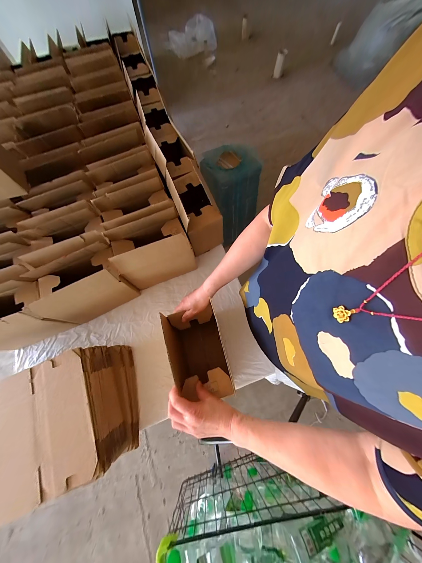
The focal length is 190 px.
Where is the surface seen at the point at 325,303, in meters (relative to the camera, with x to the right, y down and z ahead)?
(0.134, 0.025, 0.217)

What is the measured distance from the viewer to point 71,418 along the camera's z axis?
444 mm

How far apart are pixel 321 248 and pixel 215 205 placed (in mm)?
434

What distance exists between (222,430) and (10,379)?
1.846 ft

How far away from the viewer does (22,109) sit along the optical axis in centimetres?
84.2

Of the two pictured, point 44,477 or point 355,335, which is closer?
point 355,335

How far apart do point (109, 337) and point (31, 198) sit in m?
0.535

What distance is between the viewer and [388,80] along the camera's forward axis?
16.2 centimetres

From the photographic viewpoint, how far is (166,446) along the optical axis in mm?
1175

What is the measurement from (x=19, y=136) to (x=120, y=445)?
1.151 m

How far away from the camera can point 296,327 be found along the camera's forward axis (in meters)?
0.290

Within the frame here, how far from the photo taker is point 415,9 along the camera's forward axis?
1.393m

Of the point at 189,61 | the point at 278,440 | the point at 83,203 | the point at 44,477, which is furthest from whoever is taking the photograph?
the point at 189,61

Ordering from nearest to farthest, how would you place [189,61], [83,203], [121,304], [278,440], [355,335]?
[355,335] → [278,440] → [83,203] → [121,304] → [189,61]

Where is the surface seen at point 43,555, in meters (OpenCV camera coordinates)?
(-0.870, 1.421, 0.961)

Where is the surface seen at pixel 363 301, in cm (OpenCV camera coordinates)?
(14.8, 1.9, 17.9)

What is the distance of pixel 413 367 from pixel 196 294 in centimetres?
38.9

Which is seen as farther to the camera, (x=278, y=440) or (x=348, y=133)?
(x=278, y=440)

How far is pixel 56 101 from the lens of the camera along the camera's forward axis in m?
0.830

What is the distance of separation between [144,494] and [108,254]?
1.354 m

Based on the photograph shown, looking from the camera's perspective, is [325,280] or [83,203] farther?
[83,203]

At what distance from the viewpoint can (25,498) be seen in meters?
0.384

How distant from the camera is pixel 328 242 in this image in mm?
203
